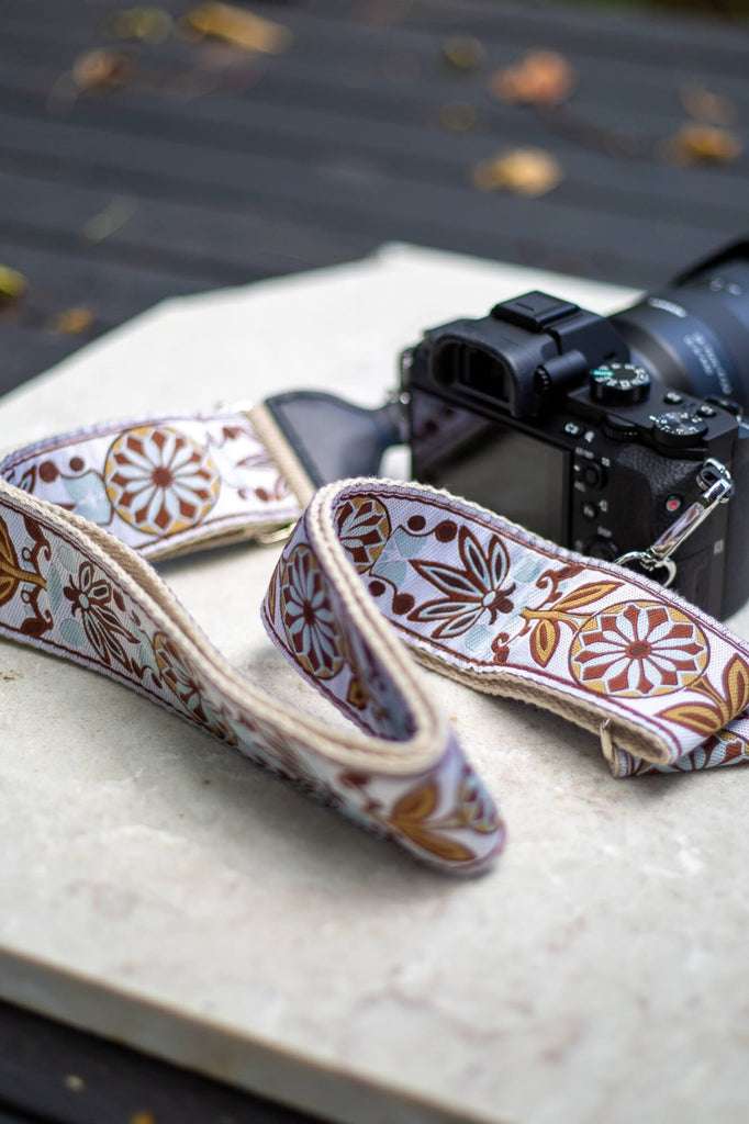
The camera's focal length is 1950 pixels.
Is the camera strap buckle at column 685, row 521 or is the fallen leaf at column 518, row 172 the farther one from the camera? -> fallen leaf
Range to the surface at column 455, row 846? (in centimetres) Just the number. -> 48
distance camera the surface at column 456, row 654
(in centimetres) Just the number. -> 56
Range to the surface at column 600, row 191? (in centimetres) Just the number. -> 93
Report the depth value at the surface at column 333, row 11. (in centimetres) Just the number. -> 112
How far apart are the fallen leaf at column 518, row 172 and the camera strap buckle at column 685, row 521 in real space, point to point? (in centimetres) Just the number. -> 44
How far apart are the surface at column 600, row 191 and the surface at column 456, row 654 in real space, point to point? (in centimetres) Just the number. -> 43
